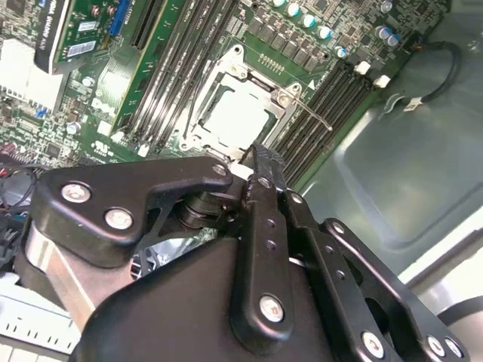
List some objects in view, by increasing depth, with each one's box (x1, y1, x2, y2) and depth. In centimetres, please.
1. black cable: [400, 41, 463, 106], 18.8 cm
2. black memory slot: [131, 0, 165, 50], 21.7 cm
3. silver capacitor: [375, 26, 392, 40], 21.8 cm
4. silver capacitor: [386, 34, 401, 47], 22.1 cm
5. black memory slot: [160, 0, 237, 147], 22.1 cm
6. black memory slot: [152, 0, 229, 143], 23.1 cm
7. green expansion card: [0, 0, 449, 189], 24.1 cm
8. black memory slot: [281, 72, 351, 170], 24.3 cm
9. black memory slot: [275, 63, 343, 153], 24.5 cm
10. silver capacitor: [66, 121, 82, 135], 26.1 cm
11. black memory slot: [285, 75, 361, 173], 26.3 cm
12. black memory slot: [286, 87, 371, 186], 27.9 cm
13. black cable: [0, 164, 50, 213], 28.1 cm

